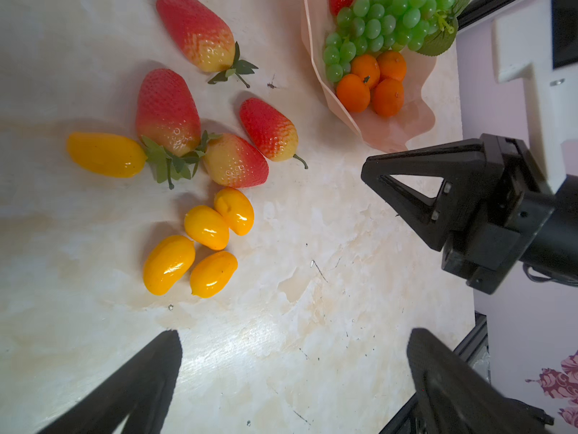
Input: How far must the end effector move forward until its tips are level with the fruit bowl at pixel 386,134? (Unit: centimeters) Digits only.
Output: 25.0
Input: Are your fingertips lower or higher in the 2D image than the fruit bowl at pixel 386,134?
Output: lower
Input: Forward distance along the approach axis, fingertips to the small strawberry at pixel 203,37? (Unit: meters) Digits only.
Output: 0.143
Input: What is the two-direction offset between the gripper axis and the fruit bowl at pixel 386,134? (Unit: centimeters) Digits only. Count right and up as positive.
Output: [12.1, 2.8]
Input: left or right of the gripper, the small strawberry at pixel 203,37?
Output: left
